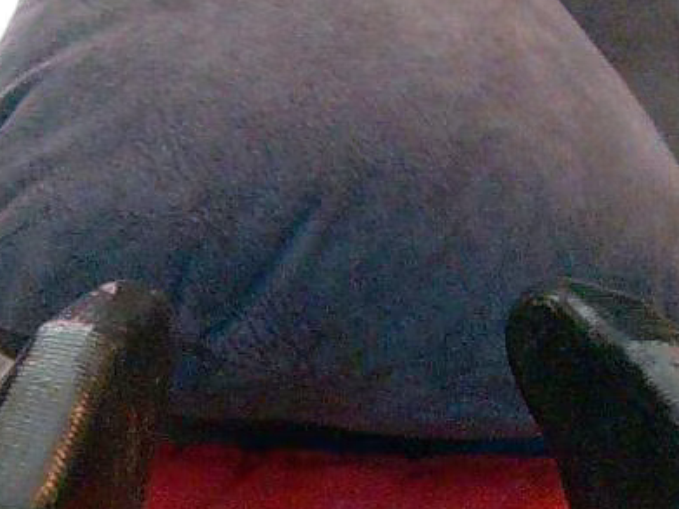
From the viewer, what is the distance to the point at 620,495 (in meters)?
0.077

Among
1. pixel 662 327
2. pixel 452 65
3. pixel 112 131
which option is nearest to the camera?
pixel 662 327

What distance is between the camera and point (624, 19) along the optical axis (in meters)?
0.499

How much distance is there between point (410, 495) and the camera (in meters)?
0.231

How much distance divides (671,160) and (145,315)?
209 mm

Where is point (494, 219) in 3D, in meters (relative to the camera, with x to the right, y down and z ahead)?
(0.041, -0.009, 0.189)

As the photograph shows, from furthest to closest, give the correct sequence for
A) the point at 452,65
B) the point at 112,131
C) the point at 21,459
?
the point at 452,65 → the point at 112,131 → the point at 21,459

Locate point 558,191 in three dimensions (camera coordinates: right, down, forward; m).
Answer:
(0.060, -0.017, 0.197)

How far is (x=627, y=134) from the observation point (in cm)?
22.7

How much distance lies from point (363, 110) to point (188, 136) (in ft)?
0.151

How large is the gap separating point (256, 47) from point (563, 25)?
5.02 inches

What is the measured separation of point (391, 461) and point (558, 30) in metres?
0.161

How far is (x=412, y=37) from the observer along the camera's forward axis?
206 millimetres

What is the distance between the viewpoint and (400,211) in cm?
18.1

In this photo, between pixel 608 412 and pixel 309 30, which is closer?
pixel 608 412

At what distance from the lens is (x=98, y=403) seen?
0.068m

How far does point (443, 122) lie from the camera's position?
0.624 ft

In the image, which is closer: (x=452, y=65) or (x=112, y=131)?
(x=112, y=131)

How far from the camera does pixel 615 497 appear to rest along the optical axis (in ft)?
0.257

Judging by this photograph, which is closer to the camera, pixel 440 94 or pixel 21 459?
pixel 21 459

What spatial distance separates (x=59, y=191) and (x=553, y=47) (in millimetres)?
162

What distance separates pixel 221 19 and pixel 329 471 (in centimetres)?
14.8

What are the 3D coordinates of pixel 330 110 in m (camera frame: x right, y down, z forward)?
(-0.002, -0.037, 0.182)
